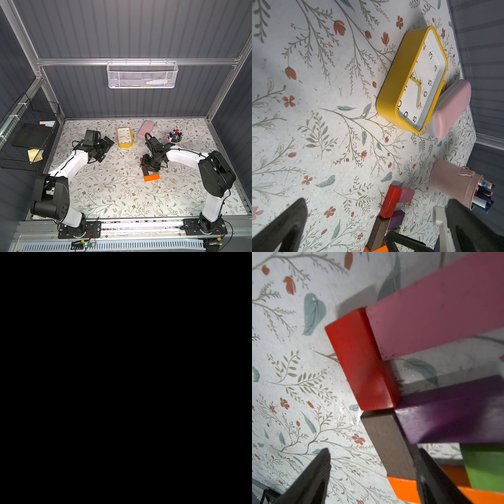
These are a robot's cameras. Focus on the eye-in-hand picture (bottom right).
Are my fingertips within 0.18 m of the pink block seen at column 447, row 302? Yes
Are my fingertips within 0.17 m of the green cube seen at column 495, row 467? Yes
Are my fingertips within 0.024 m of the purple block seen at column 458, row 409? No
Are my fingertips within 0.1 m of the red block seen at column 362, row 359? Yes
